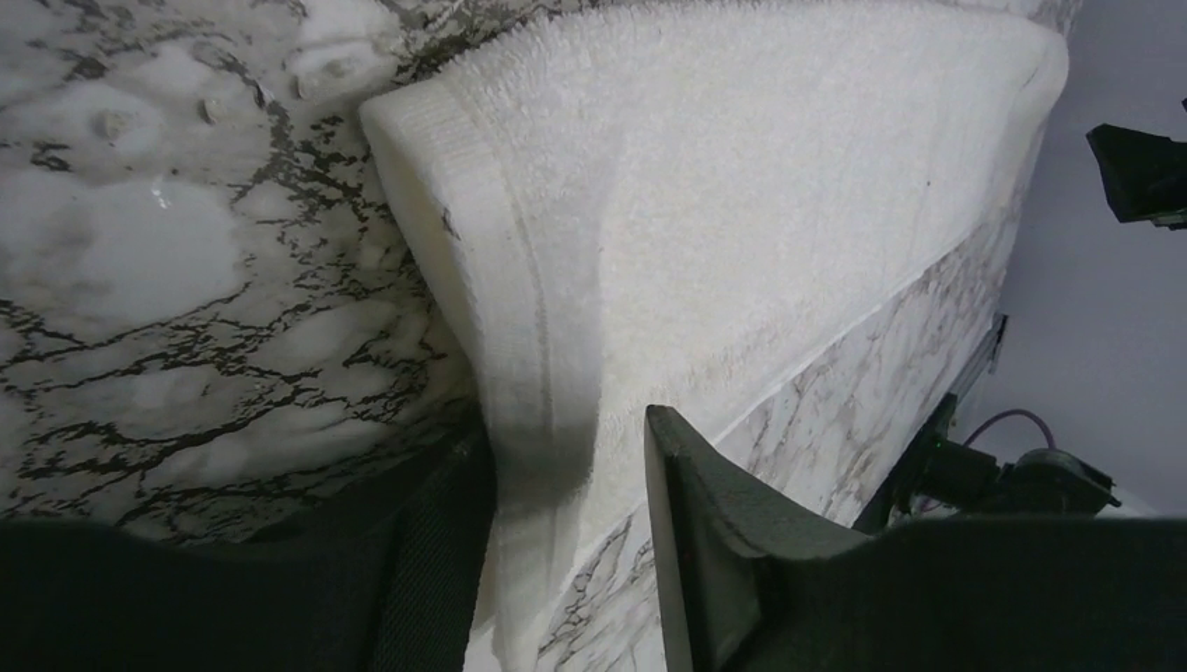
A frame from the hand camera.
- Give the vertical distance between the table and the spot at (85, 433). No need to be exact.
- It's 0 centimetres up.
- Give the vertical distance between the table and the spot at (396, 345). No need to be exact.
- It's 0 centimetres up.
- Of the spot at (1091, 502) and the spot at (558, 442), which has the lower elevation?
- It's the spot at (558, 442).
